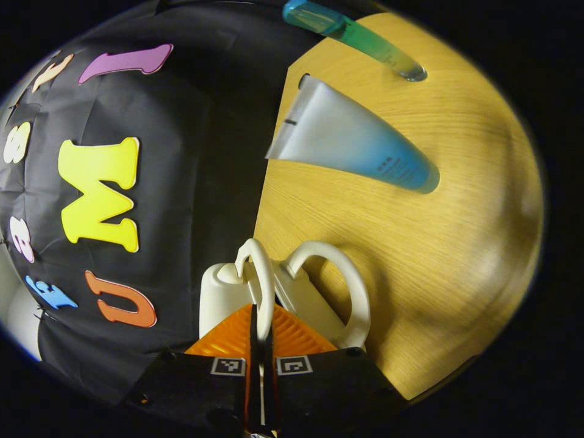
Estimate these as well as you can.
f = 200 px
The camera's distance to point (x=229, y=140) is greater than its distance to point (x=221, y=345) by 35.8cm.
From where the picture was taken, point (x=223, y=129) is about 41.4cm away.
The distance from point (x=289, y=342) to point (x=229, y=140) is 48.4cm.
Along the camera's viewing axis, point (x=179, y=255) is 47.7cm out.
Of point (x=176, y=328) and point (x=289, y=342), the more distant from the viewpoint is point (x=176, y=328).
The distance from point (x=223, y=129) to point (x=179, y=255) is 41.5cm.
